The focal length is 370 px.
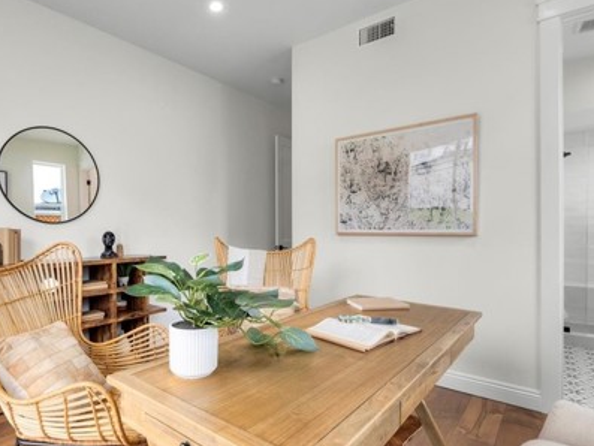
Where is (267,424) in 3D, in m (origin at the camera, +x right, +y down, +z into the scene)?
(-0.07, 0.43, 0.77)

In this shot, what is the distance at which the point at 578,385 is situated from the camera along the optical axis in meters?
2.85

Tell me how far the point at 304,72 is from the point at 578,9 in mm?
1812

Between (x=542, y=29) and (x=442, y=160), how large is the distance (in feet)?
2.95

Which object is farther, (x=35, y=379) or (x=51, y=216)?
(x=51, y=216)

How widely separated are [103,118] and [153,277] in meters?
2.51

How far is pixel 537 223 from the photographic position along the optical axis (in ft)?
8.23

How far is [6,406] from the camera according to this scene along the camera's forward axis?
1055 mm

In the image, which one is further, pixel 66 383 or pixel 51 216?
pixel 51 216

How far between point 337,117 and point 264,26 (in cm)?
95

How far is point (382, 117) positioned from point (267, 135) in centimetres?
205

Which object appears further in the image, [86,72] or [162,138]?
[162,138]

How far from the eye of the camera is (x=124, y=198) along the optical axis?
306 centimetres

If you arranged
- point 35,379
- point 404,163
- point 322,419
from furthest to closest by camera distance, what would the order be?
point 404,163 > point 35,379 > point 322,419

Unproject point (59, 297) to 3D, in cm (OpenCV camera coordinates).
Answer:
(-108, 33, 151)

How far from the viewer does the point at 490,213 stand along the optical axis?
2.65 m

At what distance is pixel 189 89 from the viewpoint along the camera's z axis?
3714 mm

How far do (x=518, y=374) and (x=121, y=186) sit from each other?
3.23m

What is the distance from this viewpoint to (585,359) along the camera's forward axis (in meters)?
3.42

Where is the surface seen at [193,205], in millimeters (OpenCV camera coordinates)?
(-1104, -174, 3736)

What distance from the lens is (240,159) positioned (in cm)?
433

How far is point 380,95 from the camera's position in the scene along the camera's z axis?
3043mm

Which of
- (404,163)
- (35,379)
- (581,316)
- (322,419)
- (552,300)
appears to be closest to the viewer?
(322,419)
